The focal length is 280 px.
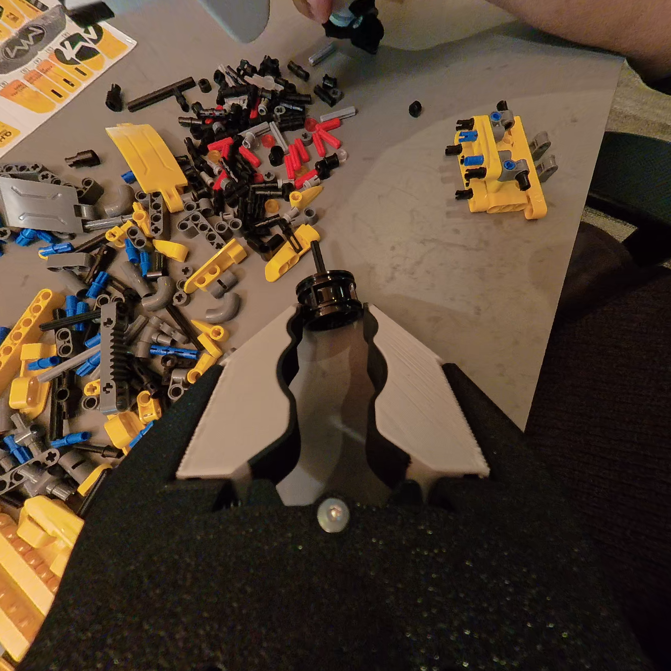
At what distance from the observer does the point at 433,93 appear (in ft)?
0.62

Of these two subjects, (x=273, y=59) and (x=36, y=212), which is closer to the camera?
(x=36, y=212)

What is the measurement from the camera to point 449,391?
0.08 metres

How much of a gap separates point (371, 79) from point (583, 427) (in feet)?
0.84

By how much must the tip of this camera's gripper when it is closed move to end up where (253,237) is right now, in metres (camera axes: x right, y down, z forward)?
(-0.046, -0.040, 0.005)

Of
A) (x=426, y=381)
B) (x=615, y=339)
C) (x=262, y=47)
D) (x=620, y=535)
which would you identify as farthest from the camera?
(x=262, y=47)

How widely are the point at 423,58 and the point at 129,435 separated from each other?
0.29m

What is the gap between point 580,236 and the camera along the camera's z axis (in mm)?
277

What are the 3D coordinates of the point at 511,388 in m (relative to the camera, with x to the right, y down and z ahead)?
(0.091, 0.028, 0.146)

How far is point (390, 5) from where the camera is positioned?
0.21 meters

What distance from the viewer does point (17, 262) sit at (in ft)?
0.53

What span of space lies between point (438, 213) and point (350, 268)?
0.06 m

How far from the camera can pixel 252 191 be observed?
0.17m

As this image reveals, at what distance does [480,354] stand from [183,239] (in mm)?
180

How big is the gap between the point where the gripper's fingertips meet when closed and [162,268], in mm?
97

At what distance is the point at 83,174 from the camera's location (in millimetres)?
175

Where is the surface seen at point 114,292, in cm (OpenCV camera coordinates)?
(-12.4, -2.4, 15.7)

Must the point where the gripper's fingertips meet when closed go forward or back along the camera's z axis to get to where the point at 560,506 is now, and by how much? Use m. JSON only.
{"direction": "back", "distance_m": 0.095}

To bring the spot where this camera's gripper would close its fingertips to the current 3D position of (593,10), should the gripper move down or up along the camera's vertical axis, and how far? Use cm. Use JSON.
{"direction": "up", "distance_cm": 18.9}

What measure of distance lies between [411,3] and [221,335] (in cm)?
27.8

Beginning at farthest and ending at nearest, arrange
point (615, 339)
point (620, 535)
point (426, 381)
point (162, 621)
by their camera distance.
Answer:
point (615, 339)
point (620, 535)
point (426, 381)
point (162, 621)

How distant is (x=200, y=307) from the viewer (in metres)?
0.16

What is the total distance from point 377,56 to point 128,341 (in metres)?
0.25

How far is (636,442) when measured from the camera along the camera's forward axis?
0.473 ft

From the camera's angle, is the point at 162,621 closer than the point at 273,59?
Yes

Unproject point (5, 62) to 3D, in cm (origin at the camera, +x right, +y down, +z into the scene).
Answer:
(-22.7, -18.8, 19.4)
